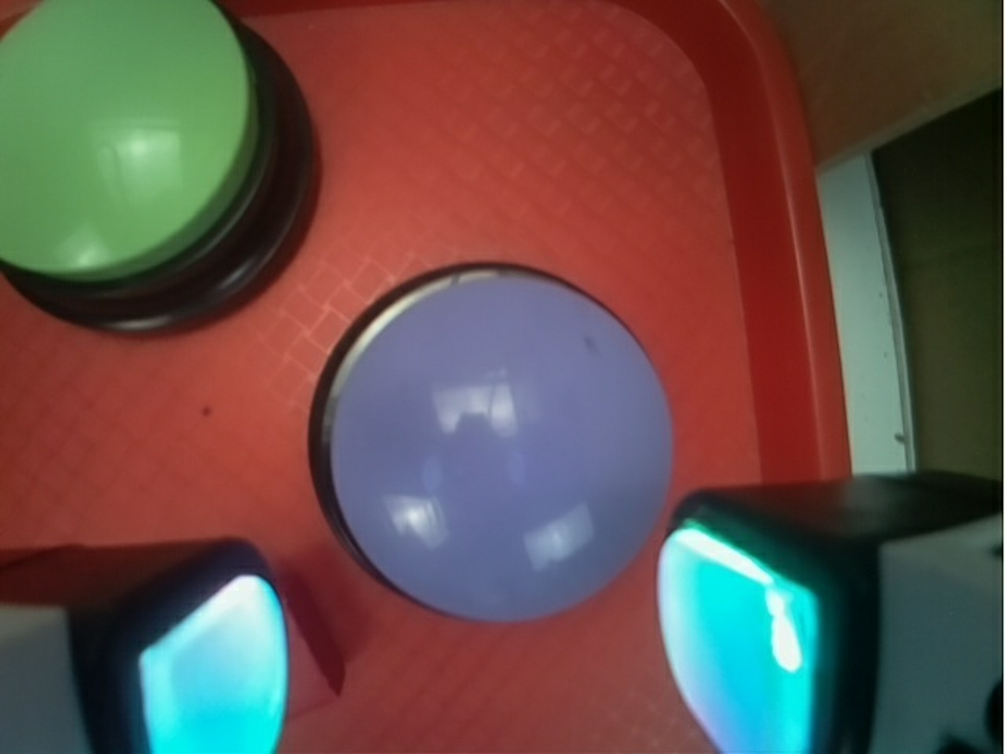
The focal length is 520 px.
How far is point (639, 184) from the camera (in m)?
0.14
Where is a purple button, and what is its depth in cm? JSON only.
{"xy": [490, 428], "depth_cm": 10.2}
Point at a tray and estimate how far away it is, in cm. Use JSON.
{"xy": [616, 148], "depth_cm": 14.3}
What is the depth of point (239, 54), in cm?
10.2
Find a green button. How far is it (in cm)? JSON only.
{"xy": [127, 101], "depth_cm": 9.8}
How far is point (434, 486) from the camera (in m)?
0.10
